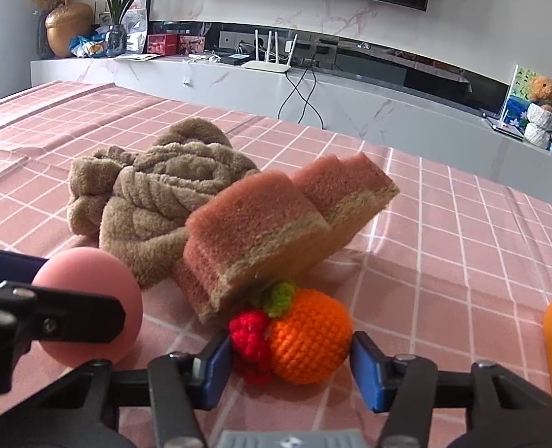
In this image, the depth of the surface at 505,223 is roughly 322 millimetres.
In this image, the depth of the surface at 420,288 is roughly 224 millimetres.
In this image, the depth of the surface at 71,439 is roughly 53 millimetres.
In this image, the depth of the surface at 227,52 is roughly 1684 millimetres.
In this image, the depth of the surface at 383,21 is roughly 1372 millimetres.
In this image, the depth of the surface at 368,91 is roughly 1344 millimetres.
